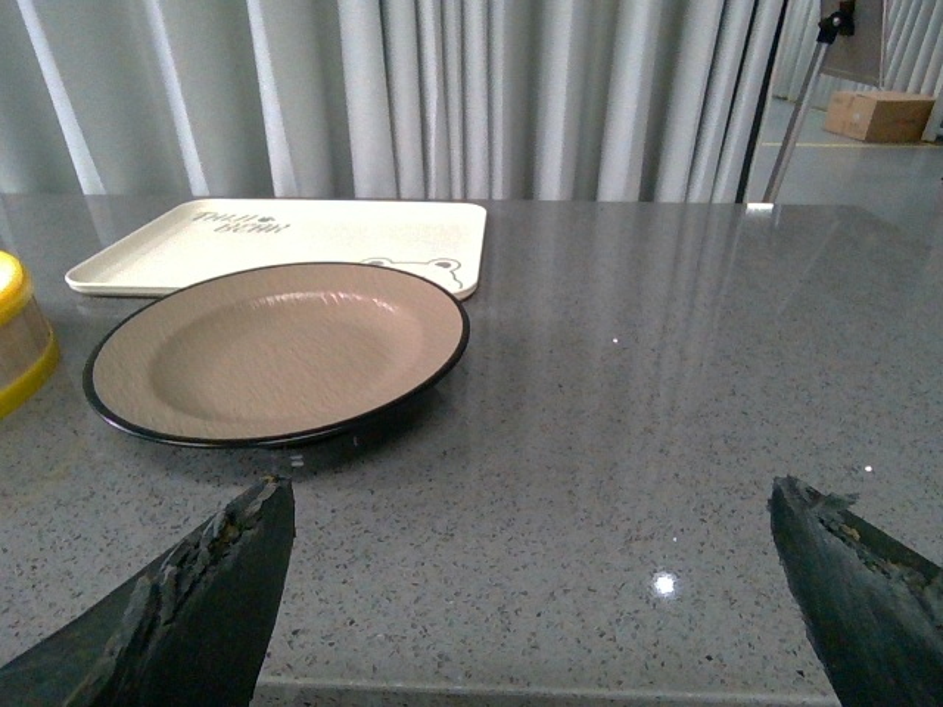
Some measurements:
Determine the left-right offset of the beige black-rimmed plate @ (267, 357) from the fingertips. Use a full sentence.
The side-to-side move that centers the gripper on the beige black-rimmed plate is 14.4 centimeters to the left.
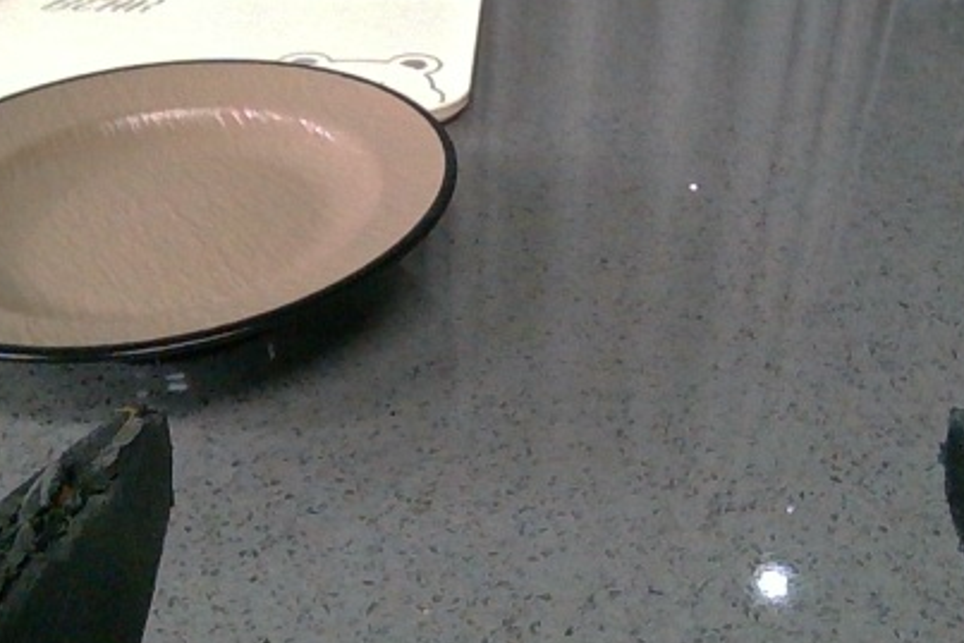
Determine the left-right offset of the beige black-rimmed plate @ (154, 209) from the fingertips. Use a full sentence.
The side-to-side move that centers the gripper on the beige black-rimmed plate is 13.4 centimeters to the left.
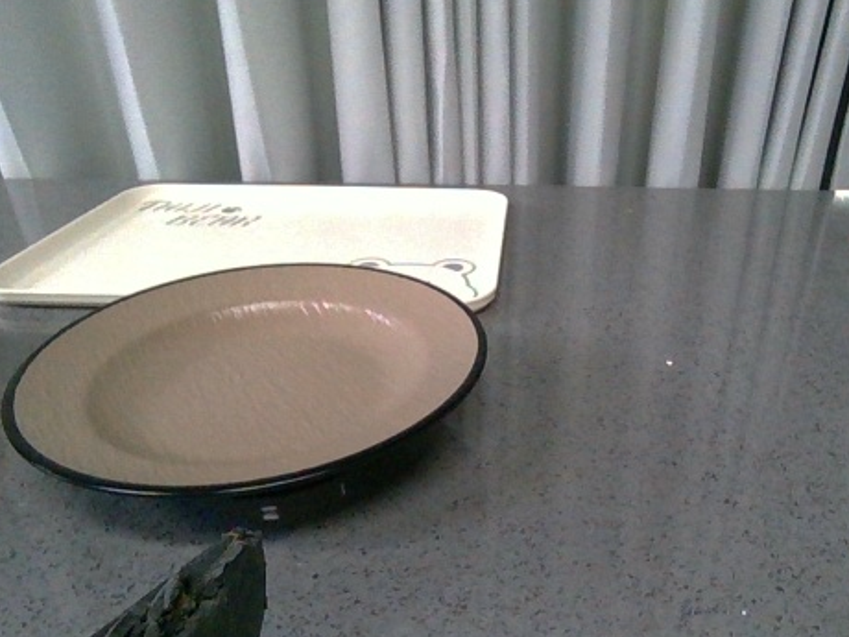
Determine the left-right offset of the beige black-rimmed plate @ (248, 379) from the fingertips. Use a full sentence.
The side-to-side move that centers the gripper on the beige black-rimmed plate is 13.6 centimeters to the left.
